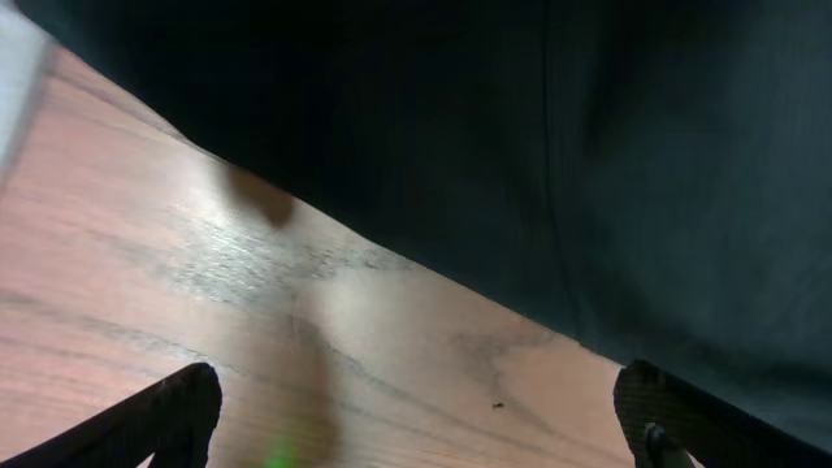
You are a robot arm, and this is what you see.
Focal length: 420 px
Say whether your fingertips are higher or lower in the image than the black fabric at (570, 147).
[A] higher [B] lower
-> [B]
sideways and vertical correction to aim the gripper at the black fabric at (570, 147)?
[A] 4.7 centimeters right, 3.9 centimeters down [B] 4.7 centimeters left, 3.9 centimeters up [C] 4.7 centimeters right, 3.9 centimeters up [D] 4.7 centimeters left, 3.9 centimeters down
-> [C]
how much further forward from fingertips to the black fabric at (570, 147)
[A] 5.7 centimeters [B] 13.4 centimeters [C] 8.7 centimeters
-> [A]
